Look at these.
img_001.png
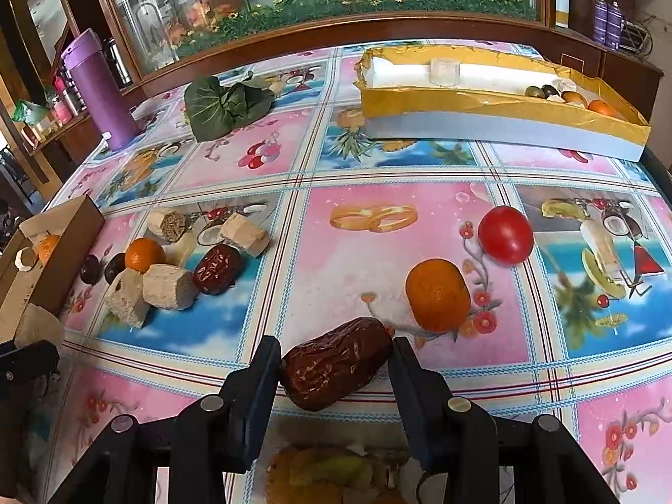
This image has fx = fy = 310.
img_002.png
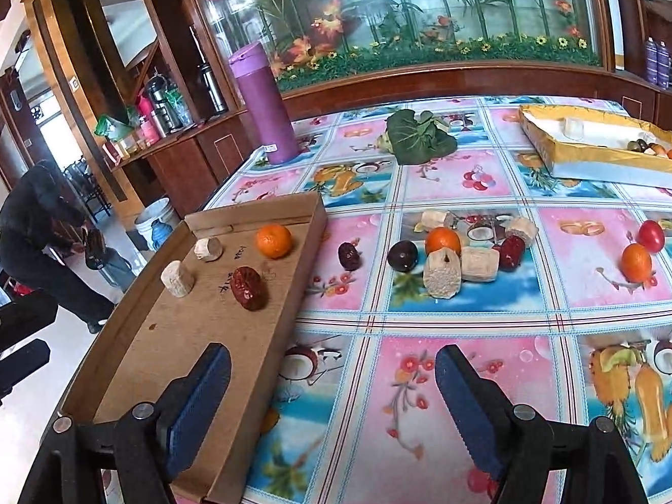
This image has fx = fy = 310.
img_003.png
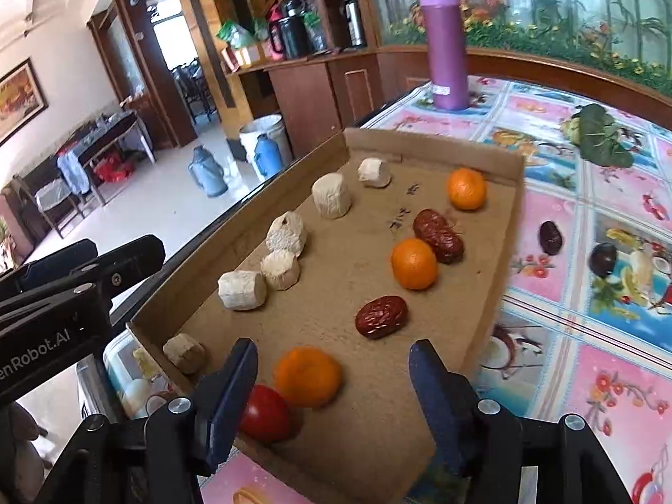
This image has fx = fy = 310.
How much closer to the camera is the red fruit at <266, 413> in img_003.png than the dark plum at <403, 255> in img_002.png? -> 4.5 inches.
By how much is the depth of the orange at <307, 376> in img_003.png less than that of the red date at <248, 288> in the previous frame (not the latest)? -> 4.4 inches.
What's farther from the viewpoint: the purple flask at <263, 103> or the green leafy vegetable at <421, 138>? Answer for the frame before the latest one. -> The purple flask.
